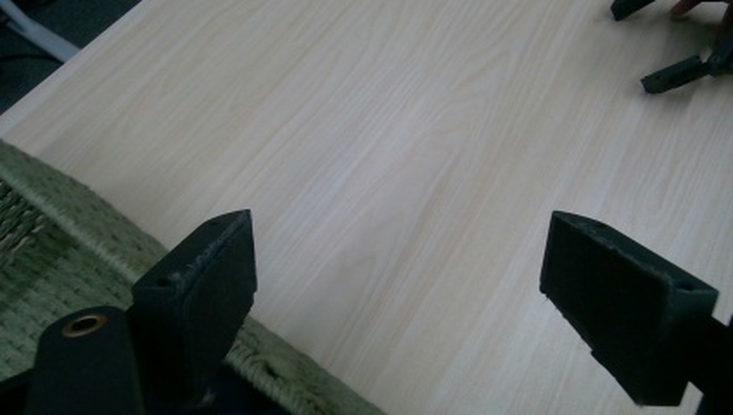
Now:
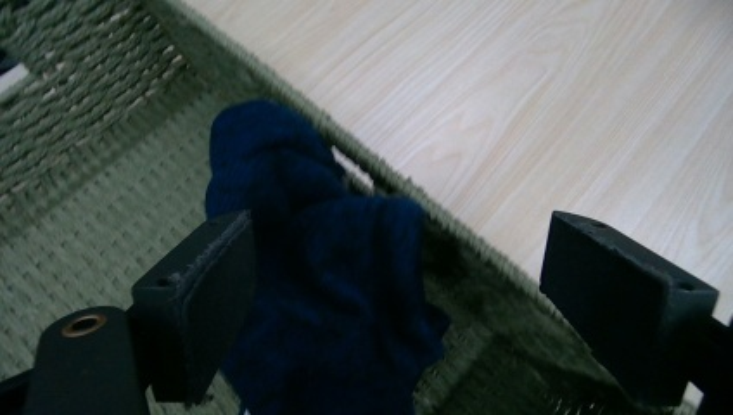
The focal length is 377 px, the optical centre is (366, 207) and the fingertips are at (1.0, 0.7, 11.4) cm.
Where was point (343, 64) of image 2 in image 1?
[245, 171]
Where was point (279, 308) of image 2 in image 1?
out of view
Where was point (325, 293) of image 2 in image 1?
out of view
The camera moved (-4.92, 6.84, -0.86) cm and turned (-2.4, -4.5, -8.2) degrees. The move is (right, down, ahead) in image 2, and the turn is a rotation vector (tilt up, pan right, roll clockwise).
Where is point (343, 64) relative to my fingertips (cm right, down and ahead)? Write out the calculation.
Match in image 1: (245, 171)
Lens distortion: small
Without the rotation = (245, 171) rotated by (2.4, 4.5, 8.2) degrees = (284, 141)
Parallax in y = 141 - 64 = 77 px
Pixels from centre = 141 - 207 = -66 px
Depth = (focal length * move down - pixels from centre * move ahead) / parallax = (377 * 6.84 - (-66) * (-0.86)) / 77 = (2578.68 - 56.76) / 77 = 2521.92 / 77 = 32.8 cm
Right of the camera = (x - centre x) * depth / focal length = (343 - 366) * 32.8 / 377 = -2.0 cm
Down from the camera = (y - centre y) * depth / focal length = (64 - 207) * 32.8 / 377 = -12.4 cm
Offset = (right, down, depth) - fingertips = (-2.0, -12.4, 32.8) - (1.0, 0.7, 11.4) = (-3.0, -13.1, 21.4) cm
Is that point where the fingertips would close? no
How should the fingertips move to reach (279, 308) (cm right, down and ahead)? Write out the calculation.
Match in image 1: out of view, so can't triangulate
Estimated depth ≈ 13.6 cm
Right of the camera = (x - centre x) * depth / focal length = (279 - 366) * 13.6 / 377 = -3.1 cm
Down from the camera = (y - centre y) * depth / focal length = (308 - 207) * 13.6 / 377 = 3.6 cm
Offset = (right, down, depth) - fingertips = (-3.1, 3.6, 13.6) - (1.0, 0.7, 11.4) = (-4.1, 2.9, 2.2) cm
Is that point where the fingertips would close? no
